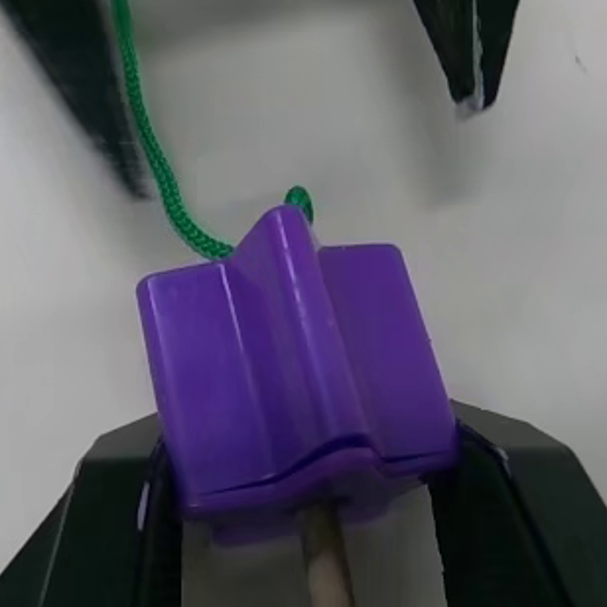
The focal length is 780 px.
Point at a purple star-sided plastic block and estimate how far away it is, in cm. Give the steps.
Position in the image: (300, 397)
Opposite edges: (256, 223), (327, 500)
Size in pixels = sqrt((327 - 256)^2 + (500 - 223)^2) = 286 px
Actual size ≈ 3.0 cm
Distance from the camera = focal length * actual size / size in pixels = 780 * 3.0 / 286 = 8.2 cm
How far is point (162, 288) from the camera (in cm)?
8.7
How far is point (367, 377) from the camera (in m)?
0.08
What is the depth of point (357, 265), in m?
0.09
